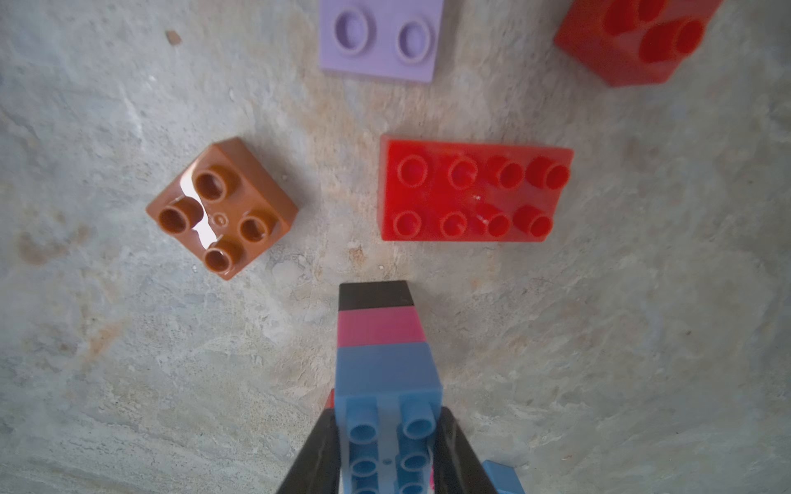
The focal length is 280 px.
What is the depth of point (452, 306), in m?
0.143
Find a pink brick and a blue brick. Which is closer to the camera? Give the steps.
Pink brick: at (385, 325), depth ≈ 10.5 cm
Blue brick: at (388, 386), depth ≈ 8.2 cm
Comparison: 8.2 < 10.5
Closer: blue brick
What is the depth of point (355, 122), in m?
0.100
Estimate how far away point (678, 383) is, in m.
0.197
